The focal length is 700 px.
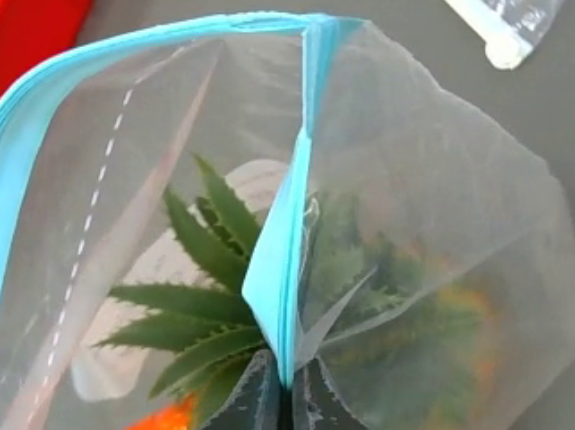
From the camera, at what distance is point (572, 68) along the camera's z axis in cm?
33.9

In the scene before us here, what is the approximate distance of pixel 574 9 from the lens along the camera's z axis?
0.346 metres

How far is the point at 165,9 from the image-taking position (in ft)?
1.565

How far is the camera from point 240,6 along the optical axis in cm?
44.7

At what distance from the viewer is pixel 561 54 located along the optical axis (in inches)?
13.53

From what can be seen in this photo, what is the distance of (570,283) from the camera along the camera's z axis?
1.008 ft

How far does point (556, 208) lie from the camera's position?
1.046 feet

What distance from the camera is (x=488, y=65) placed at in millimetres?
360

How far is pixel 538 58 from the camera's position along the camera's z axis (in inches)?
13.72
